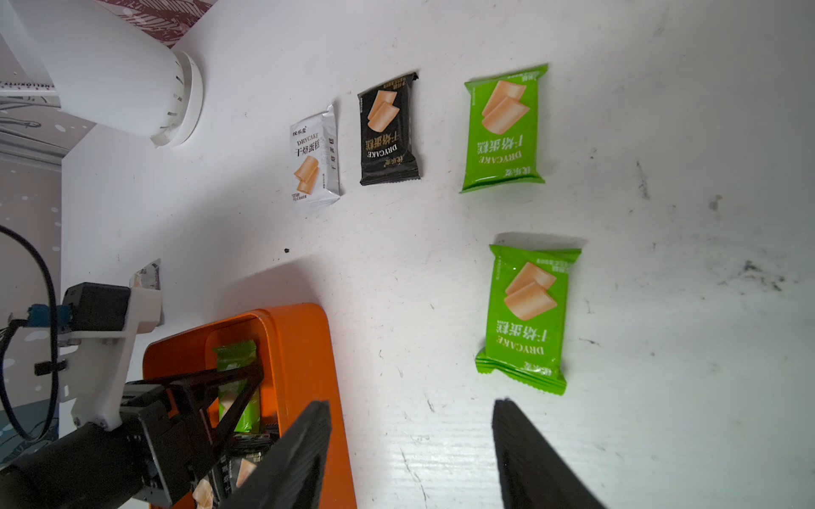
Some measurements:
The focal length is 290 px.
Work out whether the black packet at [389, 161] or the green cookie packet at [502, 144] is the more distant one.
The black packet is further away.
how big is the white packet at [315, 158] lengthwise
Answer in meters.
close to 0.078 meters
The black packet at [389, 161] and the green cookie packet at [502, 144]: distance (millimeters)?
Roughly 84 millimeters in a straight line.
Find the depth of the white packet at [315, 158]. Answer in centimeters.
Close to 25.7 centimeters.
